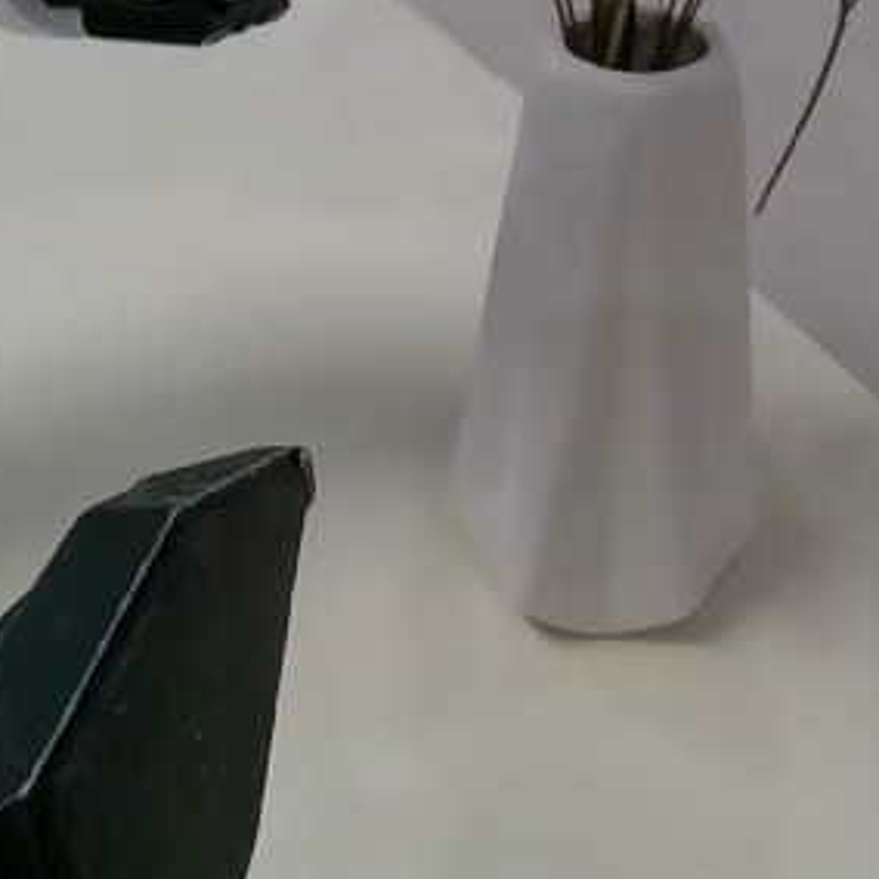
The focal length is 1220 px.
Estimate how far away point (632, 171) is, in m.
0.237
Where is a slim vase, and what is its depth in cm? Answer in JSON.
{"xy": [608, 431], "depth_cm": 27.0}
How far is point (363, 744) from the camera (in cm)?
29.5
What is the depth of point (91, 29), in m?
0.238
